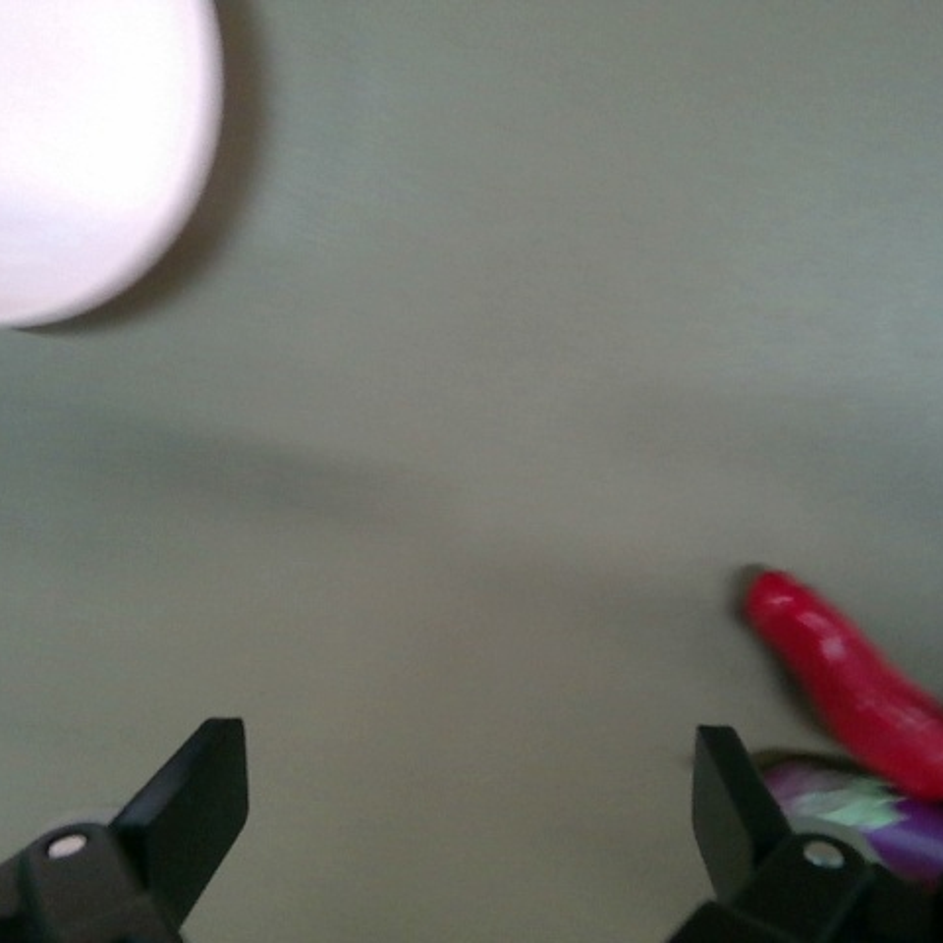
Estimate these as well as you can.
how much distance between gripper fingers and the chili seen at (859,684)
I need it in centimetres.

Roughly 22.6 centimetres.

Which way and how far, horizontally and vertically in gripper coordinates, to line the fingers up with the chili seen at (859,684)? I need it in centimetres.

15.6 centimetres right, then 4.0 centimetres down.

